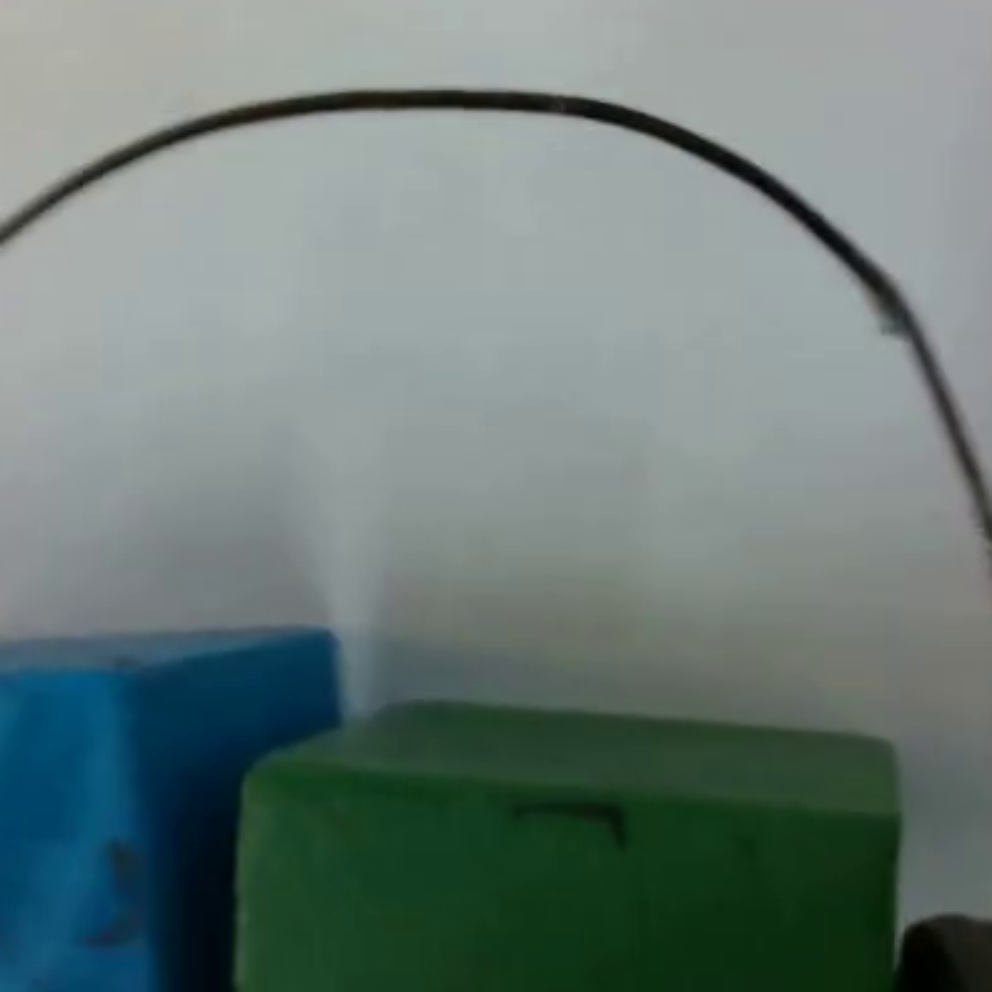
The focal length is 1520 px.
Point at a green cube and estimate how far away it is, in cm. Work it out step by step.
Position in the image: (549, 940)
Opposite edges: (241, 935), (892, 950)
Size in the image = √((892 − 241)² + (950 − 935)²) = 651 px
Physical size ≈ 4.5 cm
Depth = focal length × physical size / size in the image = 1520 × 4.5 / 651 = 10.5 cm
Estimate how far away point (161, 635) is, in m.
0.166
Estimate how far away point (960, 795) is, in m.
0.151
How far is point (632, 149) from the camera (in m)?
0.158
